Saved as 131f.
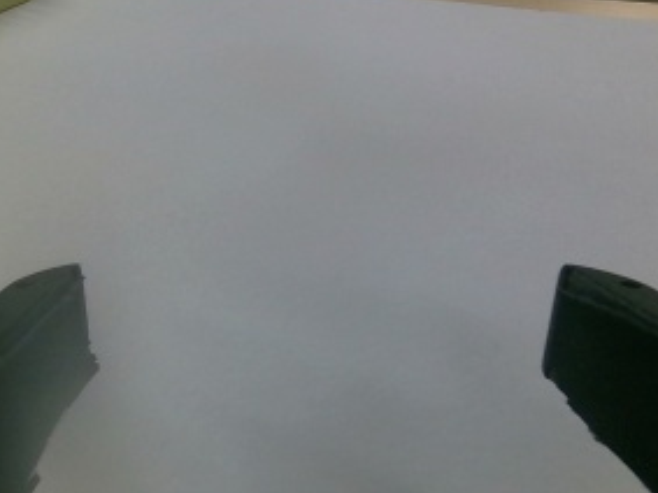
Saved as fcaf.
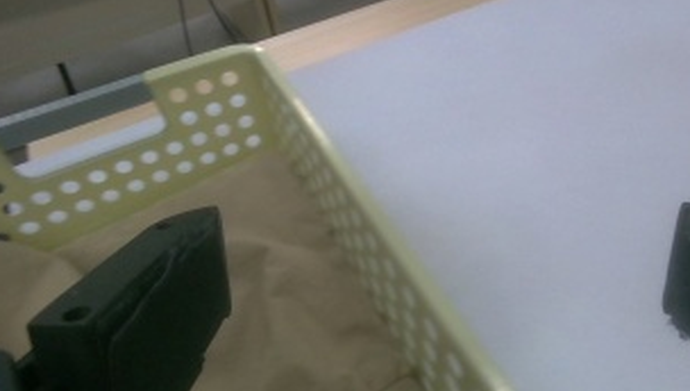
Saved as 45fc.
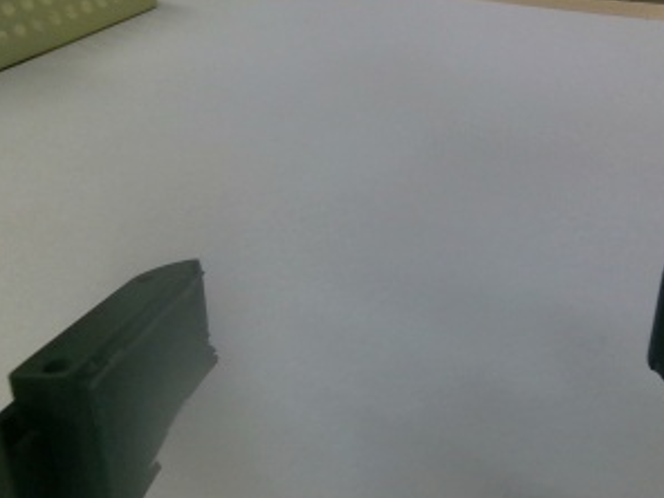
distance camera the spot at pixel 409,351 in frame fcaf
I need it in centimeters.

Depth: 20.2 cm.

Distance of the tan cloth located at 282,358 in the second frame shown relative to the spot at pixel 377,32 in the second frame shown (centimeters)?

My estimate is 35.6 cm.

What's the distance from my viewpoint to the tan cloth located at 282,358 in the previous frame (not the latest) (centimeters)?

Looks like 20.3 cm.

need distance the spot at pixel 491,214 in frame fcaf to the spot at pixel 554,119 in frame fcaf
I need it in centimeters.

I'd say 10.2 cm.

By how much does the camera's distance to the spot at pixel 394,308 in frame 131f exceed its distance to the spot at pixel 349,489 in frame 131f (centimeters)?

It's 4.5 cm deeper.

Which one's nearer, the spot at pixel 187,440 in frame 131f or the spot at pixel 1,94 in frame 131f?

It's the spot at pixel 187,440 in frame 131f.

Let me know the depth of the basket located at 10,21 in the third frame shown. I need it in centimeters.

39.8 cm, roughly.

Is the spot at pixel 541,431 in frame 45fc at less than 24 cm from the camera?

Yes

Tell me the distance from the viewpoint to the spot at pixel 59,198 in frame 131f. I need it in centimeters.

It's about 22.6 cm away.

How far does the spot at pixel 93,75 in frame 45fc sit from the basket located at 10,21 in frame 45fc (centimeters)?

8.2 cm or so.

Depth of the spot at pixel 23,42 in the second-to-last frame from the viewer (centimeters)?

Somewhere near 125.7 cm.

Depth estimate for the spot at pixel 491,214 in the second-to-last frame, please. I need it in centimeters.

The depth is 28.9 cm.

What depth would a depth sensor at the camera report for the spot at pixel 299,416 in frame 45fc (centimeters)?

Roughly 15.6 cm.

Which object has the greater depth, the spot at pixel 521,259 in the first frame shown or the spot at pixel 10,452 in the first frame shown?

It would be the spot at pixel 521,259 in the first frame shown.

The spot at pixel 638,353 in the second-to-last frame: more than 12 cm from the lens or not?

Yes

